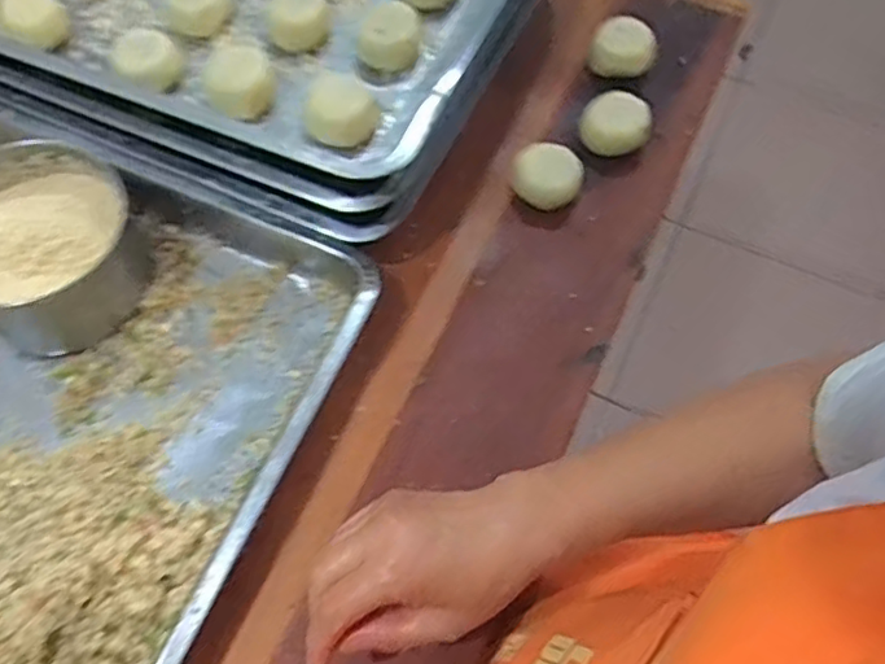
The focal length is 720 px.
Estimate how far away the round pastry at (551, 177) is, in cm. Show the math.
Edges: (511, 176), (584, 176)
Real size ≈ 6.1 cm
Size in pixels = 584 − 511 = 73 px
Distance from the camera = focal length × real size / size in pixels = 720 × 6.1 / 73 = 60.2 cm
